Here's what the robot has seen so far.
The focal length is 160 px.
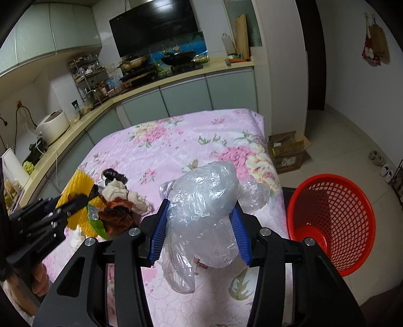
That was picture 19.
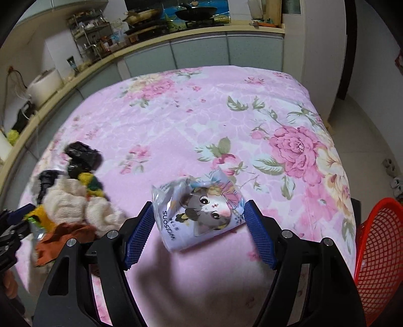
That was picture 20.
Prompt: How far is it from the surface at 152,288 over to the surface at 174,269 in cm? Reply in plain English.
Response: 3 centimeters

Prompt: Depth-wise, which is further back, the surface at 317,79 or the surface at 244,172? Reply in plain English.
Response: The surface at 317,79.

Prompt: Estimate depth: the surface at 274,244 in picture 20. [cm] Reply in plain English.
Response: Depth: 7 centimeters.

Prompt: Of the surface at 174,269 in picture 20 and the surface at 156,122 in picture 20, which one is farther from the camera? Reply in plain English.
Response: Looks like the surface at 156,122 in picture 20.

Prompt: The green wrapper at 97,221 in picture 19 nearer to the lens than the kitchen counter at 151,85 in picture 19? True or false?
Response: True

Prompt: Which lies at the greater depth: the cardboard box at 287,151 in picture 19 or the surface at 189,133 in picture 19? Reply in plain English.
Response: I'd go with the cardboard box at 287,151 in picture 19.

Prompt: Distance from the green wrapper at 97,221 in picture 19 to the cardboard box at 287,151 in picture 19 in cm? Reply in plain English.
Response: It's about 110 centimeters.

